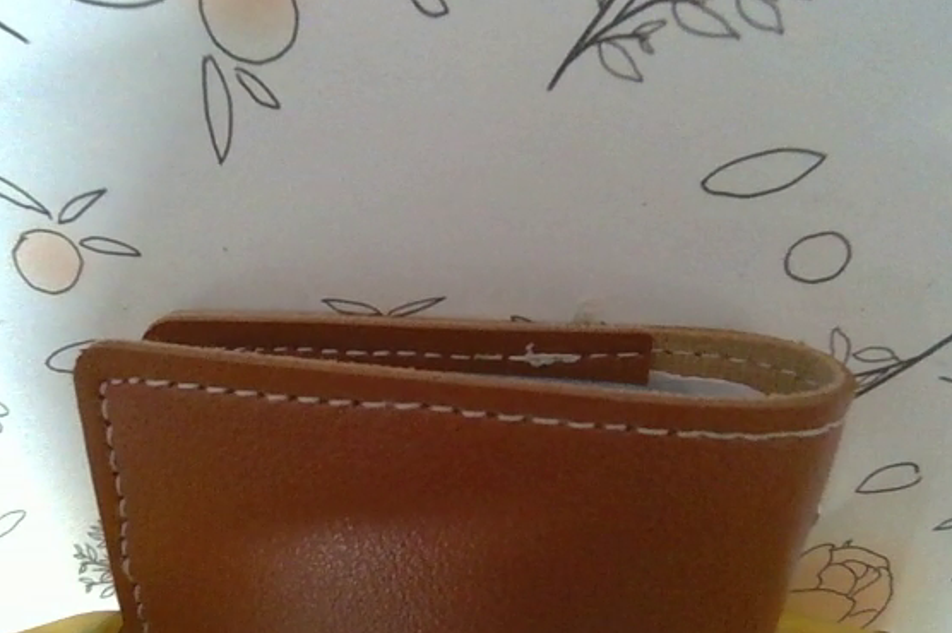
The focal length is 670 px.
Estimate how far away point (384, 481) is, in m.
0.066
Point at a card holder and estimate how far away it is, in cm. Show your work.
Position in the image: (459, 556)
Endpoints: (108, 554), (798, 554)
Size in pixels = 798 - 108 = 690 px
Actual size ≈ 7.5 cm
Depth = focal length · actual size / size in pixels = 670 · 7.5 / 690 = 7.3 cm
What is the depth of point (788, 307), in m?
0.072
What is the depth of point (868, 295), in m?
0.071
